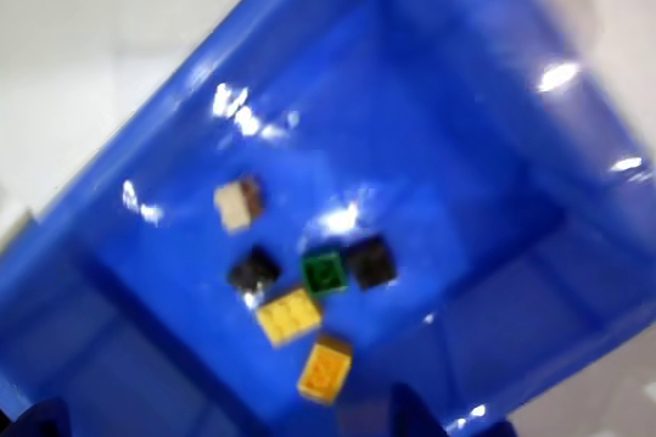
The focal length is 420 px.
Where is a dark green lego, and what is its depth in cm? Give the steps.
Location: (324, 272)
Endpoints: (320, 252), (328, 294)
Span in pixels = sqrt((328 - 320)^2 + (294 - 252)^2) = 43 px
Real span ≈ 1.8 cm
Depth = focal length * real span / span in pixels = 420 * 1.8 / 43 = 17.6 cm
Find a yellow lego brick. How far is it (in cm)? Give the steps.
Location: (286, 318)
Endpoints: (264, 329), (314, 304)
Span in pixels = sqrt((314 - 264)^2 + (329 - 304)^2) = 56 px
Real span ≈ 2.5 cm
Depth = focal length * real span / span in pixels = 420 * 2.5 / 56 = 18.8 cm
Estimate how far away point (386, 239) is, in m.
0.172
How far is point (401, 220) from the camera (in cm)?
16.9
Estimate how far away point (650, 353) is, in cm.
18.3
